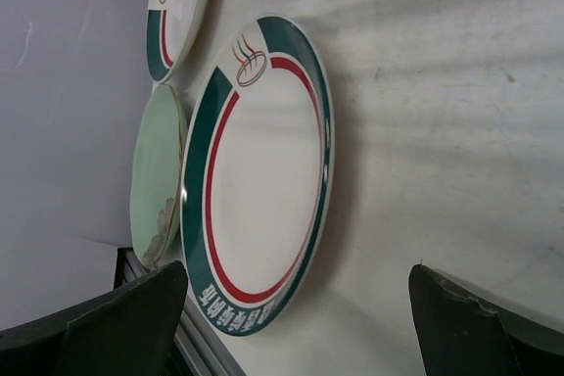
Q1. Distance the end effector must still advance to draw level with the pale green plate at pixel (162, 135)? Use m. Round it. Digits only.
A1. 0.27

Q2. Distance the end effector must still advance to draw level with the teal-and-red-banded plate at pixel (259, 150)? Use m. Round it. Digits only.
A2. 0.12

Q3. Which direction, left or right, aligns the end effector with the teal-and-red-banded plate at pixel (259, 150)?
A3. left

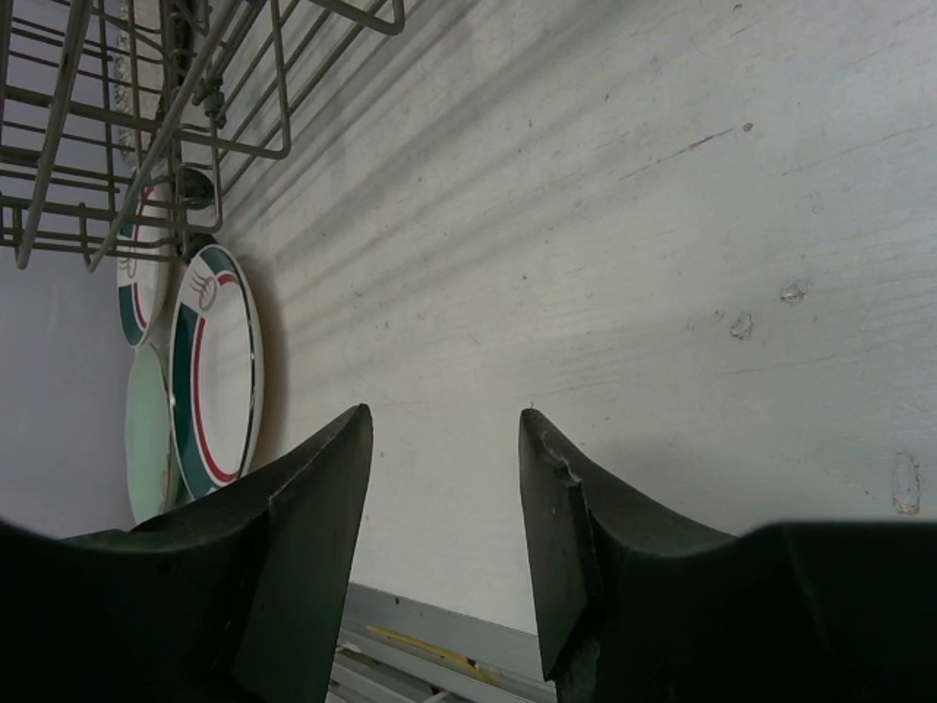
Q4. Distance the end effector must still advance to draw level with the teal-and-red-banded plate at pixel (215, 352)? Use m. Round it. Digits only.
A4. 0.22

Q5. Which direction, left or right, aligns the end effector with the teal-and-red-banded plate at pixel (215, 352)?
A5. left

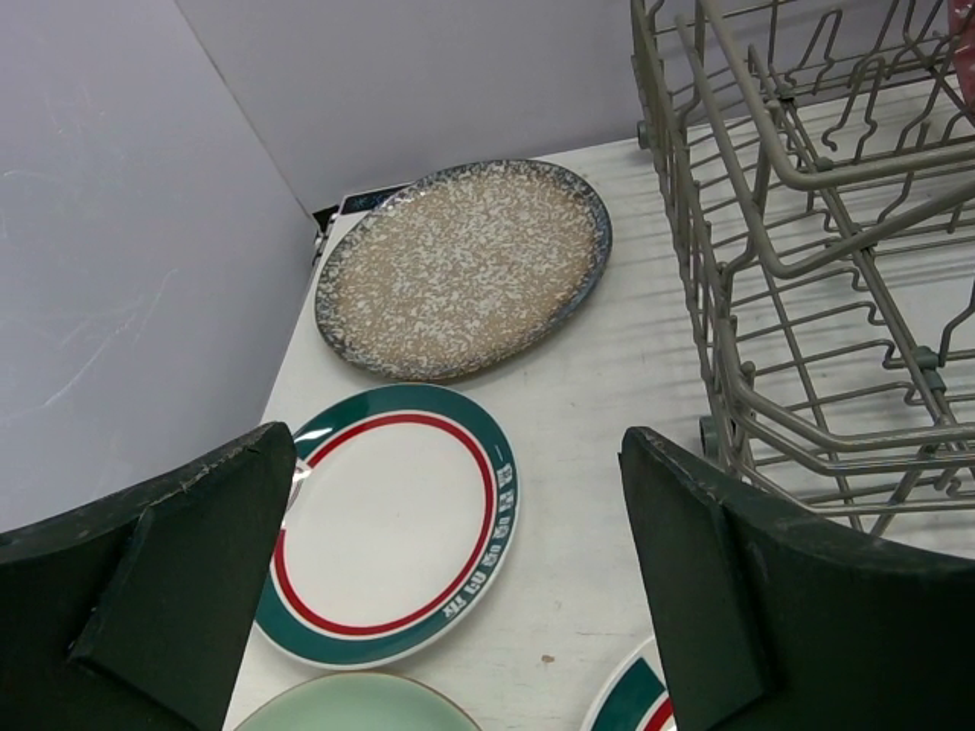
Q6. Distance the end effector must still advance to draw level with the speckled round plate at pixel (485, 252)? Use m. Round it. Digits only.
A6. 0.35

Q7. Which direction, left or right, aligns the end effector with the speckled round plate at pixel (485, 252)?
A7. right

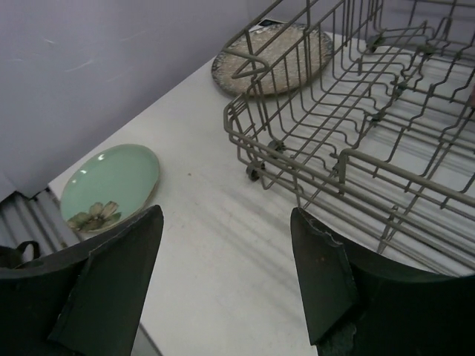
Q8. Distance the end effector must still advance to draw level with the dish rack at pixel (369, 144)? Use m. Round it. Digits only.
A8. 0.26

Q9. Which direction, left or right, aligns the end effector with the dish rack?
A9. right

